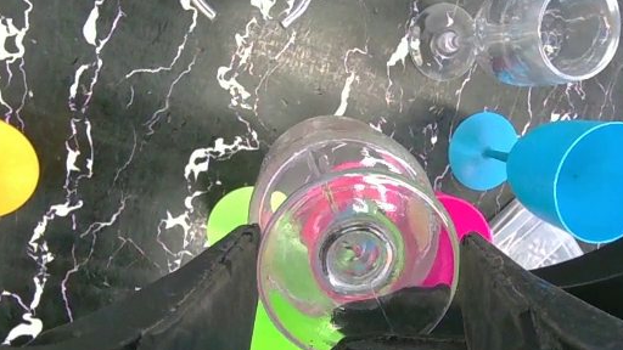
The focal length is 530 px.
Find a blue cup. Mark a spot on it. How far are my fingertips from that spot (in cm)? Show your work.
Where the fingertips would meet: pixel (358, 240), depth ≈ 14.9 cm
Blue cup: pixel (582, 165), depth ≈ 41.0 cm
Forward = object depth − fingertip depth = 41.0 − 14.9 = 26.1 cm
Right of the fingertips ≈ 17.1 cm
Down from the fingertips ≈ -2.7 cm
Distance = √(forward² + right² + down²) = √(26.1² + 17.1² + (-2.7)²) = 31.3 cm
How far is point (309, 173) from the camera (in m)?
0.15
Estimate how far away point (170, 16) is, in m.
0.40
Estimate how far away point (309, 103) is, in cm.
44.2
